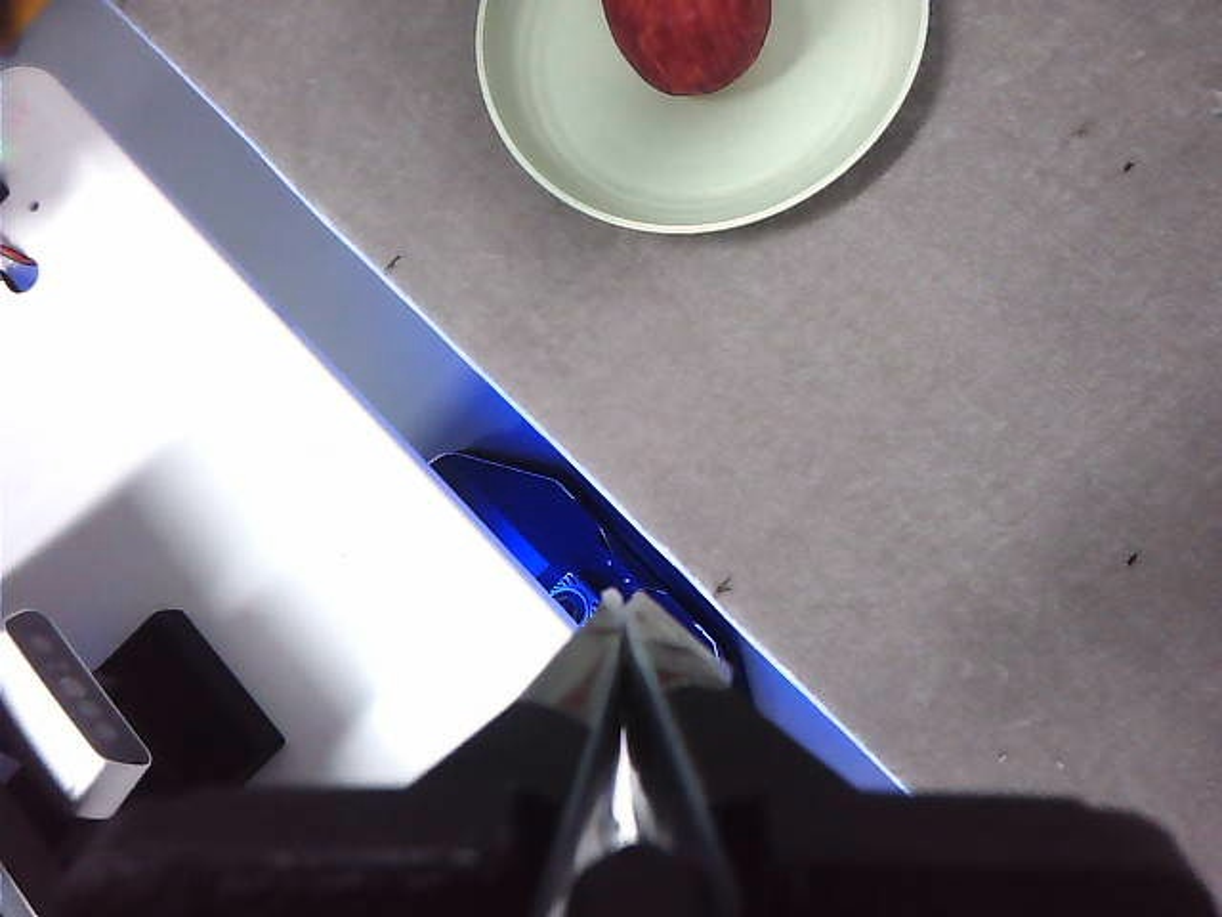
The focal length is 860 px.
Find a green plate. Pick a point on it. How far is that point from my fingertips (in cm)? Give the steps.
Where the fingertips would meet: pixel (625, 621), depth ≈ 13.4 cm
Green plate: pixel (652, 161), depth ≈ 40.5 cm
Ahead = object depth − fingertip depth = 40.5 − 13.4 = 27.1 cm
Right of the fingertips ≈ 1.2 cm
Down from the fingertips ≈ -16.4 cm
Total distance = √(ahead² + right² + down²) = √(27.1² + 1.2² + (-16.4)²) = 31.7 cm
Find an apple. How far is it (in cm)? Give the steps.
Location: (690, 46)
Edge pixels: (619, 47), (760, 47)
Span in pixels = 760 − 619 = 141 px
Real span ≈ 6.0 cm
Distance = focal length × real span ÷ span in pixels = 860 × 6.0 ÷ 141 = 36.6 cm
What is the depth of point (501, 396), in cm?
40.3
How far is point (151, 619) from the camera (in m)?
0.40
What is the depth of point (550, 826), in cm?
7.2
